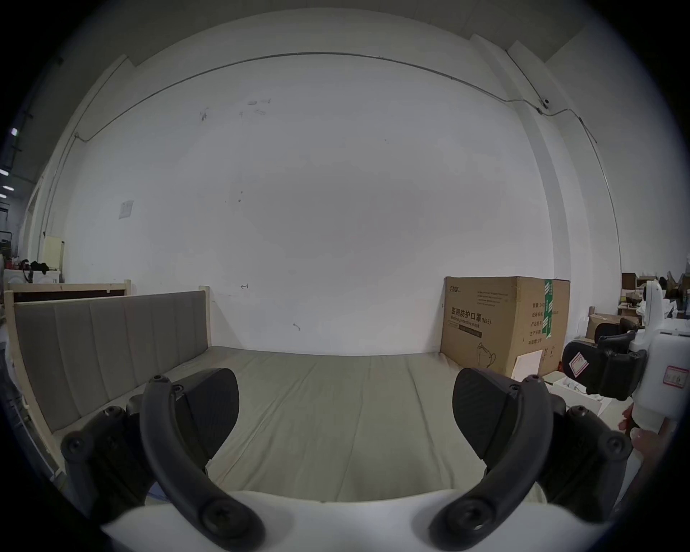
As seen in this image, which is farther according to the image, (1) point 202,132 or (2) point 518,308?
(1) point 202,132

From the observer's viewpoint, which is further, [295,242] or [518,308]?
[295,242]

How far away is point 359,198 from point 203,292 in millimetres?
1125

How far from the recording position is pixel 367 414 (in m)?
0.580

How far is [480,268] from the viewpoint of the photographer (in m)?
1.244

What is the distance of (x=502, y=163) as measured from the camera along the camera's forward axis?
1260 mm

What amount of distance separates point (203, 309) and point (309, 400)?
86.2 cm

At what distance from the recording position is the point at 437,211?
123.3cm

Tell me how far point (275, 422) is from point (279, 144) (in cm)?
153.4

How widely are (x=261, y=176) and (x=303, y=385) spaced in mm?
1234

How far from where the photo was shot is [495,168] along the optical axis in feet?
4.123

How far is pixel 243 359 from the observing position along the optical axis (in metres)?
0.970

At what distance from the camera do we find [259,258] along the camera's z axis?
45.30 inches

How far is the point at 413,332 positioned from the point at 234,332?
3.707 ft

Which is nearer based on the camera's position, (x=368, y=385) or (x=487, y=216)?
(x=368, y=385)

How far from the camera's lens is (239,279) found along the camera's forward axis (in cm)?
113.9

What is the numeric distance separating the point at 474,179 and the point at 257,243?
1626 mm

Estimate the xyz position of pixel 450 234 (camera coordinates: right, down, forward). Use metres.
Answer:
(0.708, -0.288, 1.237)

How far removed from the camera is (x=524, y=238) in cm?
127.2

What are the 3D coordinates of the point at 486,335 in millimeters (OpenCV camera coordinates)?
(669, 278, 796)

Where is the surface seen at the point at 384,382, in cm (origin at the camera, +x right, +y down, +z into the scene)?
(17.4, 46.7, 81.6)
